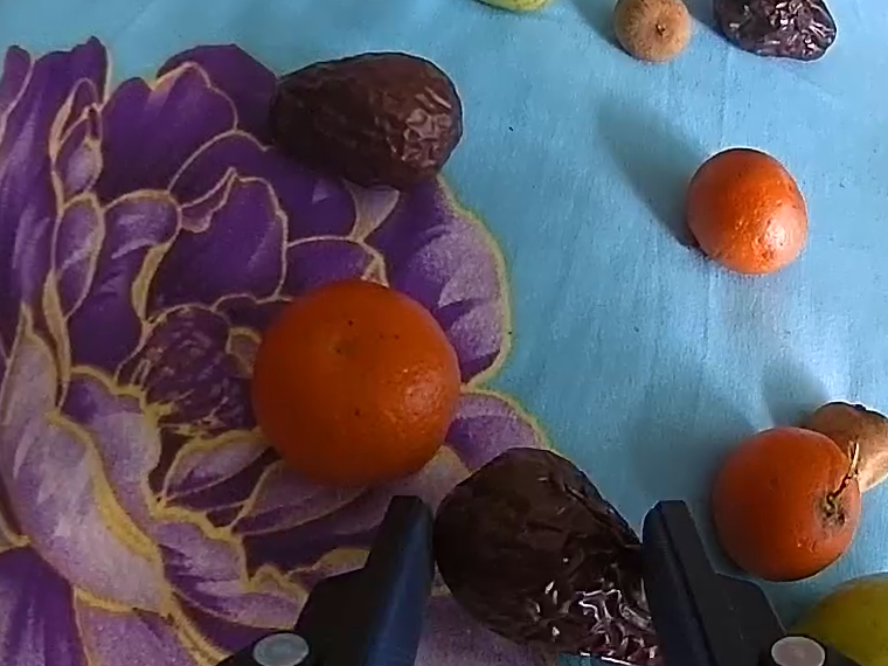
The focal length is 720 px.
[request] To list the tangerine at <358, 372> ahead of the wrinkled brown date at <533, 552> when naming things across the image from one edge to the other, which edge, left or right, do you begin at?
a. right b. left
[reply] b
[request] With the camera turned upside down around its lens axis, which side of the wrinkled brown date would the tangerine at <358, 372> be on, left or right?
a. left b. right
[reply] b
